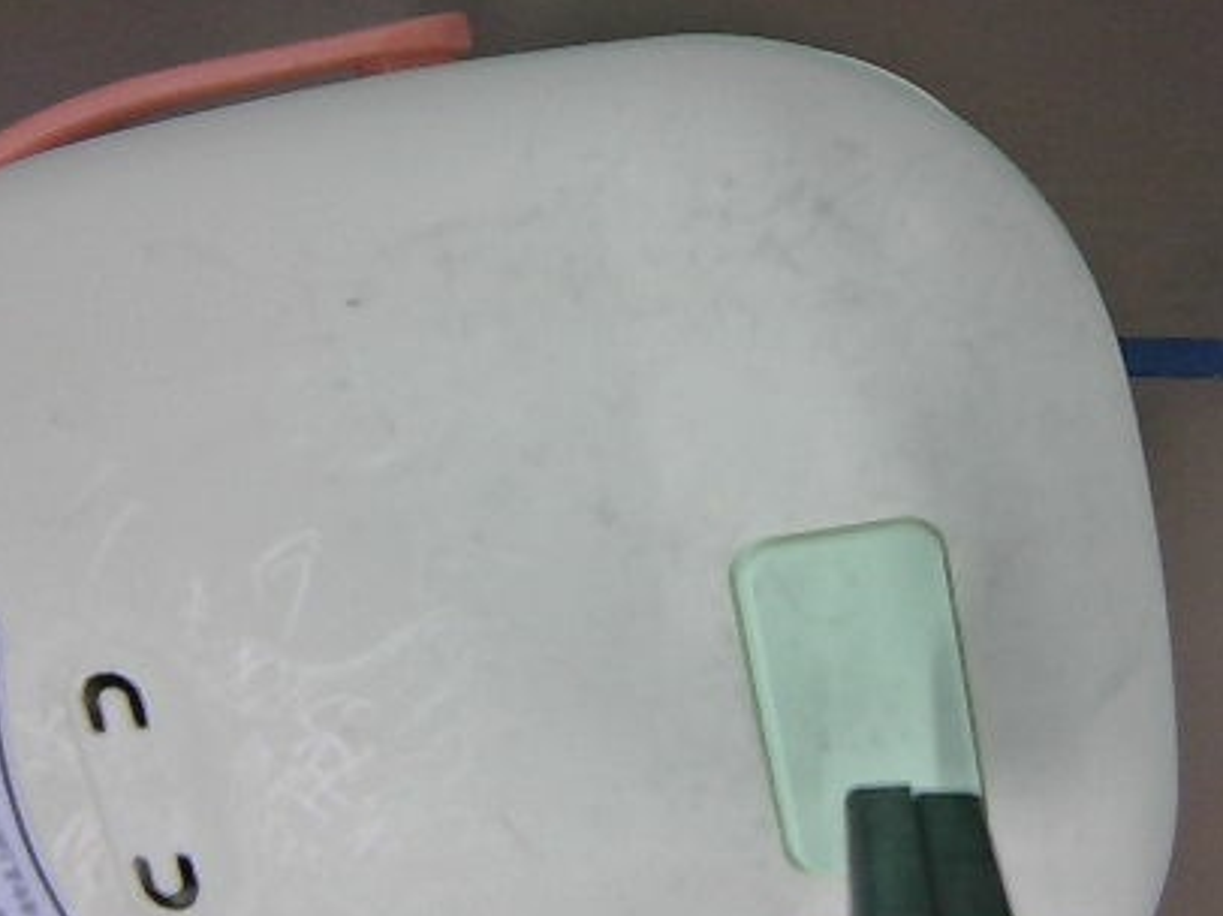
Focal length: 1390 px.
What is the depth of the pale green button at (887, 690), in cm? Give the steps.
Actual span ≈ 2.5 cm
Edge pixels: (759, 714), (963, 677)
Apparent span = √((963 − 759)² + (714 − 677)²) = 207 px
Depth = focal length × actual span ÷ apparent span = 1390 × 2.5 ÷ 207 = 16.8 cm
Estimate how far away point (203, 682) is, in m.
0.172
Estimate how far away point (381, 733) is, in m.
0.172
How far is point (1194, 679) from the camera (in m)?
0.362
